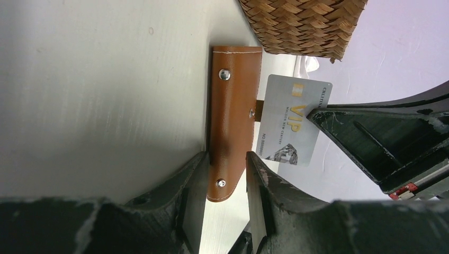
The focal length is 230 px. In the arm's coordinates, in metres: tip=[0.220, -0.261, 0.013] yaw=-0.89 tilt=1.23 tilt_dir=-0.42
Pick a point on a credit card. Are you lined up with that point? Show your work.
Credit card: at (293, 119)
Going straight down, the gripper lands at: (223, 156)
Offset right in the image ≈ 0.083 m
Offset up in the image ≈ -0.001 m
Image right, in the arm's axes = (cos(yaw), sin(yaw)) = (cos(-0.89), sin(-0.89)) = (0.629, -0.777)
Image up, in the arm's axes = (-sin(yaw), cos(yaw)) = (0.777, 0.629)
Move = offset right × image right + offset up × image up = 0.083 × (0.629, -0.777) + (-0.001) × (0.777, 0.629) = (0.051, -0.065) m
Target = tip + move = (0.220, -0.261) + (0.051, -0.065) = (0.271, -0.326) m
Distance to move = √(0.051² + (-0.065)²) = 0.083 m
Lined up (within 0.02 m)? 0.083 ≥ 0.02, so no
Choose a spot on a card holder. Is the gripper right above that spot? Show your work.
Card holder: at (233, 106)
Going straight down, the gripper lands at: (223, 156)
Offset right in the image ≈ 0.010 m
Offset up in the image ≈ 0.032 m
Image right, in the arm's axes = (cos(yaw), sin(yaw)) = (cos(-0.89), sin(-0.89)) = (0.629, -0.777)
Image up, in the arm's axes = (-sin(yaw), cos(yaw)) = (0.777, 0.629)
Move = offset right × image right + offset up × image up = 0.010 × (0.629, -0.777) + 0.032 × (0.777, 0.629) = (0.031, 0.012) m
Target = tip + move = (0.220, -0.261) + (0.031, 0.012) = (0.251, -0.249) m
Distance to move = √(0.031² + 0.012²) = 0.033 m
Lined up (within 0.02 m)? 0.033 ≥ 0.02, so no
